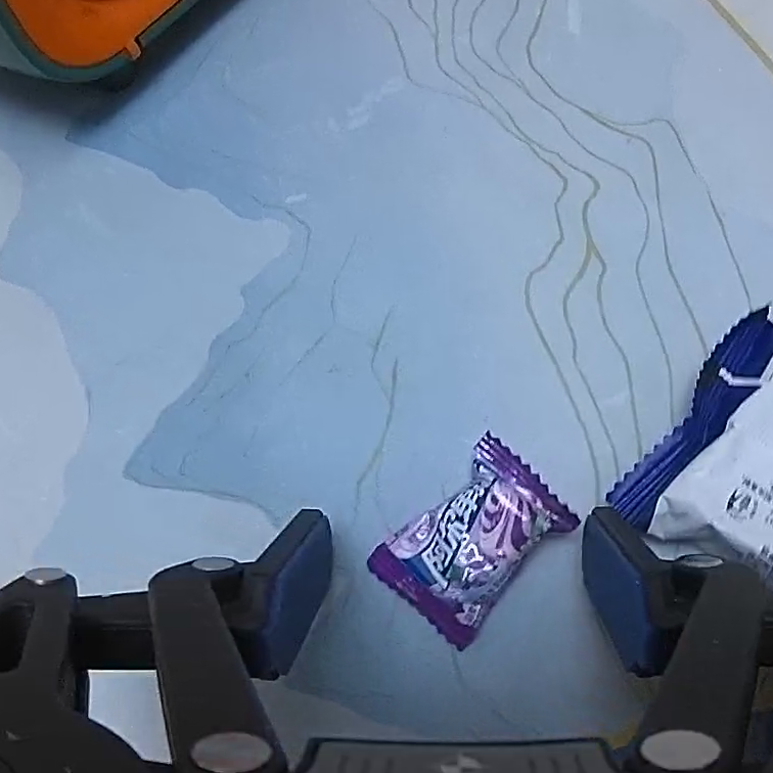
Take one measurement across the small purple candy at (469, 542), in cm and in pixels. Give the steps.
True size ≈ 4.0 cm
Edges: (413, 607), (532, 473)
Size in pixels = √((532 - 413)² + (607 - 473)²) = 179 px
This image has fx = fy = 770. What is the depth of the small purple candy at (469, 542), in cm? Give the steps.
Distance = focal length × true size / size in pixels = 770 × 4.0 / 179 = 17.2 cm
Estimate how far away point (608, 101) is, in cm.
23.1
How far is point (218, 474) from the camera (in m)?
0.183
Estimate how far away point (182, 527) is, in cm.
17.7
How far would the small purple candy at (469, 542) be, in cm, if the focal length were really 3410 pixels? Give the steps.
Distance = focal length × true size / size in pixels = 3410 × 4.0 / 179 = 76.2 cm
